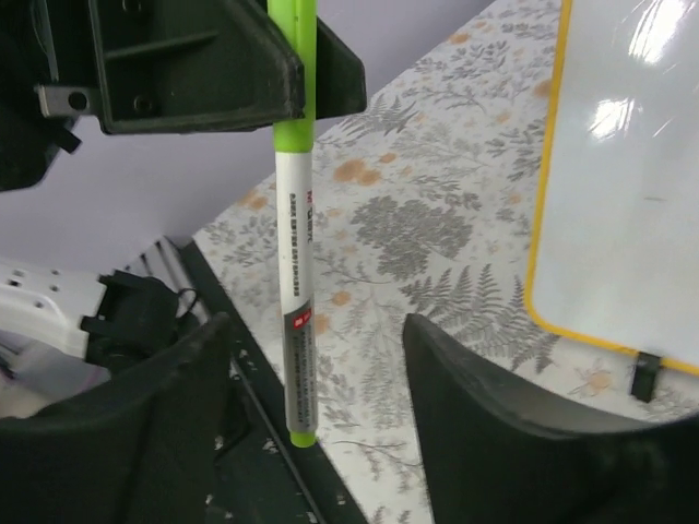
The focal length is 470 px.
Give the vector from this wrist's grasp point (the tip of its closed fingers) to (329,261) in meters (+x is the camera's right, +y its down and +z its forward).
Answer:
(-0.015, -0.020, 0.394)

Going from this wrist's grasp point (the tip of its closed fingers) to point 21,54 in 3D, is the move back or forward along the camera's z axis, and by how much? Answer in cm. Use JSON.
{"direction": "forward", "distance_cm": 7.3}

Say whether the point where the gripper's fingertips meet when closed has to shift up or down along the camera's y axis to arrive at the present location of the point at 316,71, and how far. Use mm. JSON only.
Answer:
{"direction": "up", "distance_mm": 69}

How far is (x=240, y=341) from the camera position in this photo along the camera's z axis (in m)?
0.52

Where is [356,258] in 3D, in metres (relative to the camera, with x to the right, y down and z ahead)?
(0.007, -0.004, 0.529)

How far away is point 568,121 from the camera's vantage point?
317mm

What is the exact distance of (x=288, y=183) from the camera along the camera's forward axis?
127mm

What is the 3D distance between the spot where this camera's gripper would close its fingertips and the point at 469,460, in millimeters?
70

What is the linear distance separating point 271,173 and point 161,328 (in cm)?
41.3

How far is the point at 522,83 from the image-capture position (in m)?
0.61

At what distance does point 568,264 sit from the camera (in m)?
0.34

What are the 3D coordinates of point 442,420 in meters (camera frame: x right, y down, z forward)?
(0.021, 0.036, 0.109)

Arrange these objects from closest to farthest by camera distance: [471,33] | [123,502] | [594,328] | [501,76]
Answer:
[123,502] < [594,328] < [501,76] < [471,33]

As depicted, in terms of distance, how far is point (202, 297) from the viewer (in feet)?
1.98

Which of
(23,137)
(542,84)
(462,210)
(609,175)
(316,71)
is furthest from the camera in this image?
(542,84)

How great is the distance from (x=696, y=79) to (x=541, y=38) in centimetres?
44.2

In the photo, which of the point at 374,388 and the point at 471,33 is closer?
the point at 374,388

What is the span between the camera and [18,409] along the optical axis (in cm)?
59.9

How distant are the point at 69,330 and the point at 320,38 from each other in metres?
0.35

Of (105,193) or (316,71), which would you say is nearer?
(316,71)

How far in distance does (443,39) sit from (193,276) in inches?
22.95

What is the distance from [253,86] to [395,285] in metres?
0.38

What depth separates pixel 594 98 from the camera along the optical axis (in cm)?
30.4

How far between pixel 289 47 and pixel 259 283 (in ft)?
1.55

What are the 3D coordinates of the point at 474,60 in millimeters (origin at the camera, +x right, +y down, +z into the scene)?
(178, -289, 689)

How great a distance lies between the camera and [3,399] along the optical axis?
0.63 meters

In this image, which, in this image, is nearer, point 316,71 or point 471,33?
point 316,71
